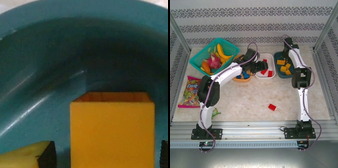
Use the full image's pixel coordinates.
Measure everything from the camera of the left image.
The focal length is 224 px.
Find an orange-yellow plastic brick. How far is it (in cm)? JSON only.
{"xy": [112, 139], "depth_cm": 8.3}
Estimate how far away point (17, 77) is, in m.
0.09
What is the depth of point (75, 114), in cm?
8.5
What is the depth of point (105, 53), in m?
0.11
